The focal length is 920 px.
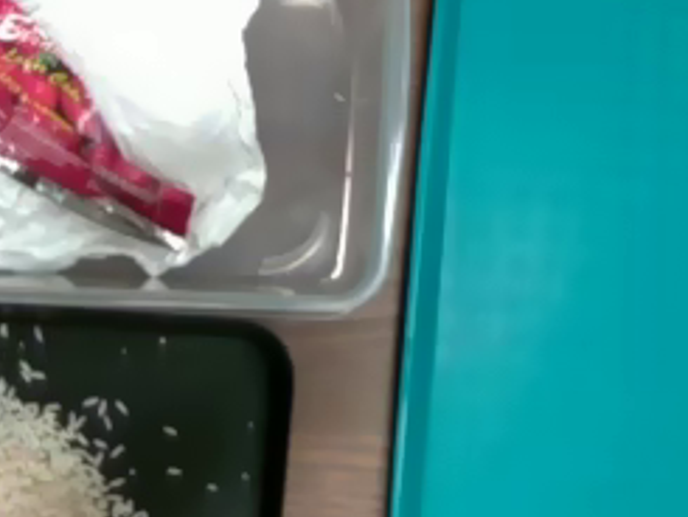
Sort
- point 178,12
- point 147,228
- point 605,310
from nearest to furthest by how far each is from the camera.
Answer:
point 147,228
point 178,12
point 605,310

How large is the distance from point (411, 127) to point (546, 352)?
0.129 metres

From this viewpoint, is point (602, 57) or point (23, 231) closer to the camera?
point (23, 231)

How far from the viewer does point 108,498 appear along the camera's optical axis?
0.432 meters

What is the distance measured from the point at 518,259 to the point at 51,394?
227 mm

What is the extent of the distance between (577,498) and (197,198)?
0.759 feet

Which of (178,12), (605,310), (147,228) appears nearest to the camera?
(147,228)

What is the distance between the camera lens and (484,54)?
0.453 meters

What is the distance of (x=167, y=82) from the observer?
425 millimetres

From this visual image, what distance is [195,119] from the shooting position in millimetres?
425

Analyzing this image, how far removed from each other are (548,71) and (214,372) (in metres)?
0.221

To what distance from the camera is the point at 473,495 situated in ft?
1.455

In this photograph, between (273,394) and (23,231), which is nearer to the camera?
(23,231)

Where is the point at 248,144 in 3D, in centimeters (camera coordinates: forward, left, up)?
(42.6, 4.3, 5.3)

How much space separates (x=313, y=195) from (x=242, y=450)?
0.123 metres

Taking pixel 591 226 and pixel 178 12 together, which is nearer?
pixel 178 12

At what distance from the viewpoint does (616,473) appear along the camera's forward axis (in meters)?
0.448

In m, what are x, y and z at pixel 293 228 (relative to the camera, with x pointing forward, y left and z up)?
(0.442, 0.023, 0.015)

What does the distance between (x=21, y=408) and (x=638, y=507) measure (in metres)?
0.295

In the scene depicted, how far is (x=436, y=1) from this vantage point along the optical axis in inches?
17.49

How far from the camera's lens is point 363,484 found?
44.3cm

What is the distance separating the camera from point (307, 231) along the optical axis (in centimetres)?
44.2

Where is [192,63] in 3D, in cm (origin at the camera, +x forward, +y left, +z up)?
(42.6, 7.0, 9.1)
